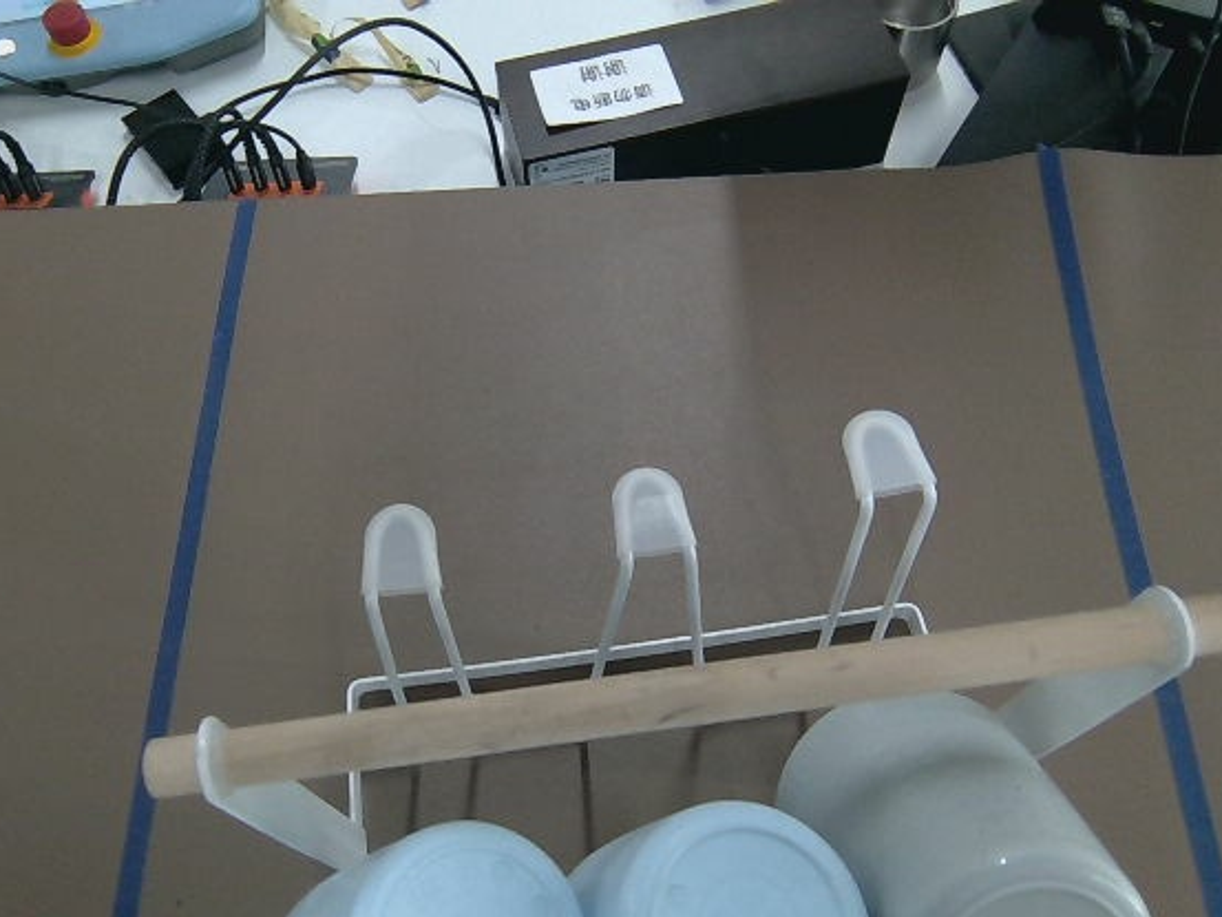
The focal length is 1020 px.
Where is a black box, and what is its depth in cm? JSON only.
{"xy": [792, 82], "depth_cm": 58.4}
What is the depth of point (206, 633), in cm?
43.3
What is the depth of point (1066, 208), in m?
0.489
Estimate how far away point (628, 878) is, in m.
0.225
